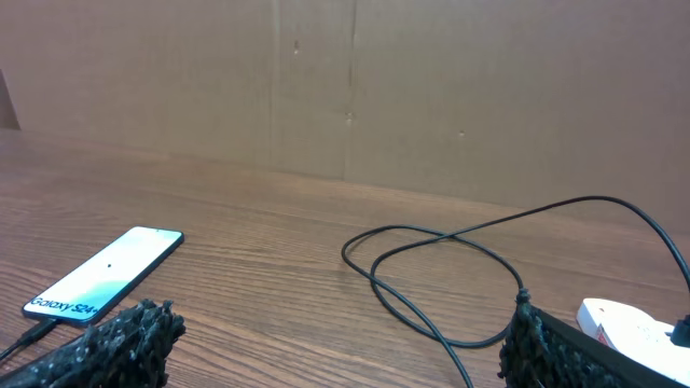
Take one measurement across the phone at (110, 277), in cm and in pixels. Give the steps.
Real span: about 15.3 cm
Edge pixels: (54, 317), (175, 231)
Apparent span = sqrt((175 - 54)^2 + (317 - 231)^2) = 148 px
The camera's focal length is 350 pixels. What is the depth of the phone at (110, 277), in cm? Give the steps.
Depth = focal length * real span / apparent span = 350 * 15.3 / 148 = 36.2 cm
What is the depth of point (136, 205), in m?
0.534
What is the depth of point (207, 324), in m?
0.330
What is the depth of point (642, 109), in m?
0.503
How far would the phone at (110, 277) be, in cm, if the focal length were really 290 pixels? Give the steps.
Depth = focal length * real span / apparent span = 290 * 15.3 / 148 = 30.0 cm
